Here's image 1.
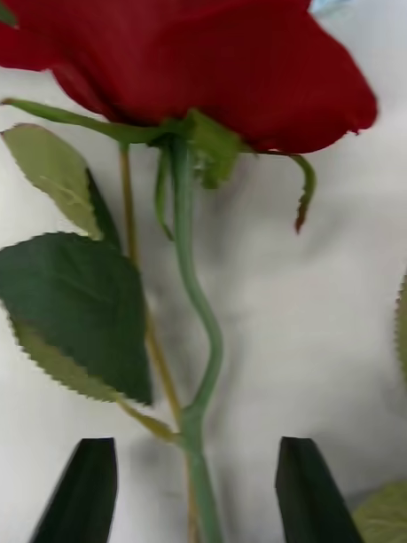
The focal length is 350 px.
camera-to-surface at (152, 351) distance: 0.123 m
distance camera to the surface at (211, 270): 0.127 m
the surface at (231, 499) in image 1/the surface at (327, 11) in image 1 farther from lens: the surface at (327, 11) in image 1
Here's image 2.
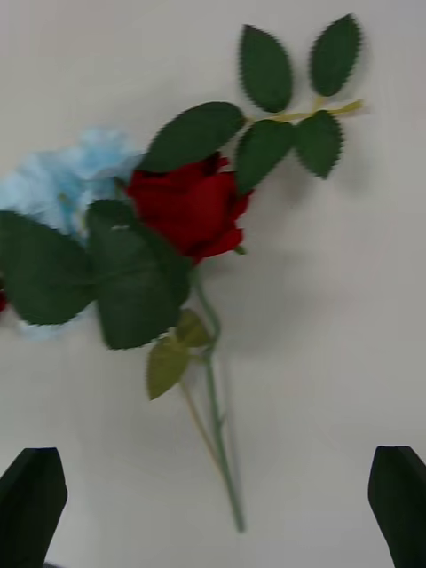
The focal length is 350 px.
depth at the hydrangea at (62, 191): 0.232 m
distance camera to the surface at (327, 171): 0.193 m
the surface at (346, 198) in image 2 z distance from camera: 0.224 m
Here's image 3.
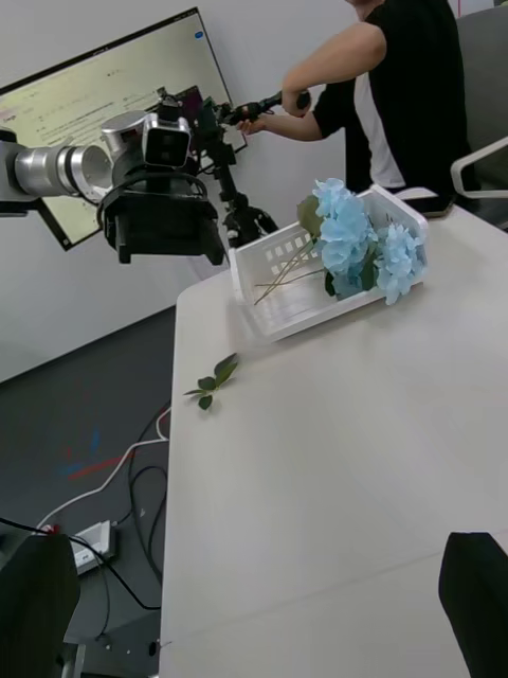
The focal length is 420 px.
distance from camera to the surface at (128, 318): 2.863 m
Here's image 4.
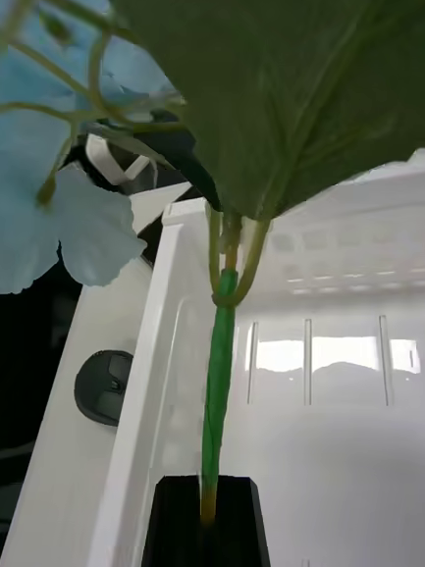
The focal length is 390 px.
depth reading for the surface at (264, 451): 0.298 m
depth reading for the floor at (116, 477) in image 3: 1.818 m
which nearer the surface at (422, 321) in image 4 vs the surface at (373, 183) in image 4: the surface at (373, 183) in image 4
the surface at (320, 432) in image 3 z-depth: 0.618 m
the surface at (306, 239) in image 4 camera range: 0.303 m
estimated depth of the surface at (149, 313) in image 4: 0.276 m
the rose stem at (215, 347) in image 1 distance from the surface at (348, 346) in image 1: 0.046 m
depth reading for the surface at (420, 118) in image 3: 1.135 m
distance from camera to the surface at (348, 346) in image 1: 0.120 m
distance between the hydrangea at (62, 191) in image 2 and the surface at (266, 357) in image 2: 0.188 m
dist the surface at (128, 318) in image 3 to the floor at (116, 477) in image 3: 1.311 m
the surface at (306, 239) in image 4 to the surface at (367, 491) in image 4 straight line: 0.187 m
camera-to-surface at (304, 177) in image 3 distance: 2.489 m
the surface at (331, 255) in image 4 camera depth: 0.313 m
